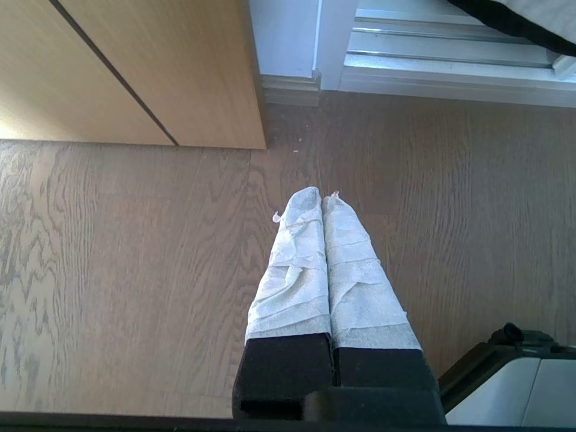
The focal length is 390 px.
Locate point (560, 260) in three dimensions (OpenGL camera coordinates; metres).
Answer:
(0.471, -0.078, -0.680)

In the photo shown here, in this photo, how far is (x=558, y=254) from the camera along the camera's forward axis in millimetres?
682

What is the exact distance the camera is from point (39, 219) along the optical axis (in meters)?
0.679

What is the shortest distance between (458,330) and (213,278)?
1.389ft

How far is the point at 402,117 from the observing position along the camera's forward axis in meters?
0.719

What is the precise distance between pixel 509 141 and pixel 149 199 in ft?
2.145

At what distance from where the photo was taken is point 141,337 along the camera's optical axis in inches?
25.65

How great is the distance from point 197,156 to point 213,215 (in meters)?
0.111

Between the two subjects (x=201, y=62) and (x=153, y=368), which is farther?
(x=153, y=368)

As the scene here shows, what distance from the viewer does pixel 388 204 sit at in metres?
0.695

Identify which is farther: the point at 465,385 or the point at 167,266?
the point at 167,266

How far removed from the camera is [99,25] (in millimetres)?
362

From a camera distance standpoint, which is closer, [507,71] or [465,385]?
[465,385]

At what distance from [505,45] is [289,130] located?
386mm

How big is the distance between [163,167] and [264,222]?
0.678 feet

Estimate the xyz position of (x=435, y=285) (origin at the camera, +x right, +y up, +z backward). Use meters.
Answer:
(0.252, -0.120, -0.673)

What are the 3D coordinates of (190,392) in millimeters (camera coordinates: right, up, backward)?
(-162, -292, -639)

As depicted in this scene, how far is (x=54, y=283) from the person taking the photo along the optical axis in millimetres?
665

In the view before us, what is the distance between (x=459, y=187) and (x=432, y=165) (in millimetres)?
62

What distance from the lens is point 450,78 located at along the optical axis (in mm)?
669

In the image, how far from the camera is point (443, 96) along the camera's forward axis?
72.0 centimetres
